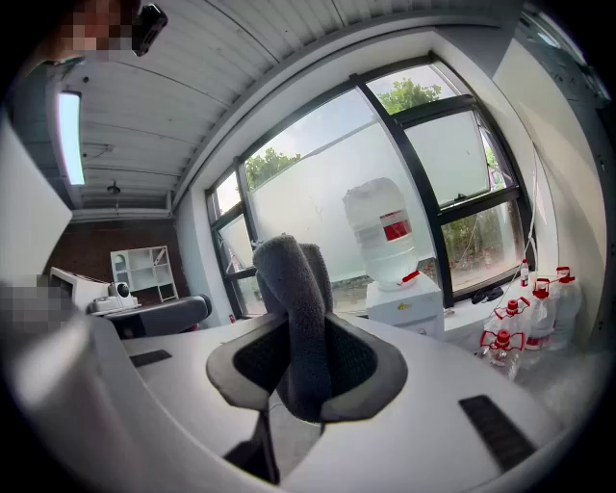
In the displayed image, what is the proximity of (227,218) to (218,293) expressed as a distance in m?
1.151

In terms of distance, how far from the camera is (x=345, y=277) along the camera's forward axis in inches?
51.20

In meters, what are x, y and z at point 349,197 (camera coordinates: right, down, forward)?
(0.177, -0.198, 0.609)

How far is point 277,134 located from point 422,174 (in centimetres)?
150.7

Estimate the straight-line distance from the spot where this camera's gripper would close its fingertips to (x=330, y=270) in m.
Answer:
1.280

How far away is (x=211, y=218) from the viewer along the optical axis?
2.108 meters

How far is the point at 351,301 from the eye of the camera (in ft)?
4.575

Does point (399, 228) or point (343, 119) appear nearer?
point (399, 228)

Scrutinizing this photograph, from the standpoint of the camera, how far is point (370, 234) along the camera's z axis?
0.565 meters

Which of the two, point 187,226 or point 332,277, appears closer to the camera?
point 332,277

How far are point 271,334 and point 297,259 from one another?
4.9cm

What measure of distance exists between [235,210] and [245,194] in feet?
0.951

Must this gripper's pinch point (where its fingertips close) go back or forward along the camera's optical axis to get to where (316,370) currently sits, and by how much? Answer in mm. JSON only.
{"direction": "back", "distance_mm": 25}

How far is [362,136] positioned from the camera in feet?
3.458

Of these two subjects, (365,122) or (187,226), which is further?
(187,226)

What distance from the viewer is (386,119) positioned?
0.879 m

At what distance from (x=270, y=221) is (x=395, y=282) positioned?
138.0 cm

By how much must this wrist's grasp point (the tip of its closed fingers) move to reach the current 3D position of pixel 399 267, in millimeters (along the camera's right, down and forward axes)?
(368, 43, 416)

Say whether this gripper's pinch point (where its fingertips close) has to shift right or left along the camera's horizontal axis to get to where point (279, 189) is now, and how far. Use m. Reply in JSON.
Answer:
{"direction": "left", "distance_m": 0.312}

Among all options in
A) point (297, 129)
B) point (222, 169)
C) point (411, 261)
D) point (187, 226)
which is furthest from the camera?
point (187, 226)

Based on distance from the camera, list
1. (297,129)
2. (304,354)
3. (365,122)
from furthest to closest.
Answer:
(297,129) > (365,122) > (304,354)

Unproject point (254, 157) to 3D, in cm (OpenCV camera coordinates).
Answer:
(-68.7, -107.8, 161.9)

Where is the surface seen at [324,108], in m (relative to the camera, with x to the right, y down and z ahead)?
(0.157, -1.360, 1.156)

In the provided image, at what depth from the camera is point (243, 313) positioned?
213.6cm

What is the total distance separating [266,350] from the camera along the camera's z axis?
6.9cm

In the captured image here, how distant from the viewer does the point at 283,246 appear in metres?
0.095

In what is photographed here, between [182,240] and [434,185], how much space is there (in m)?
3.607
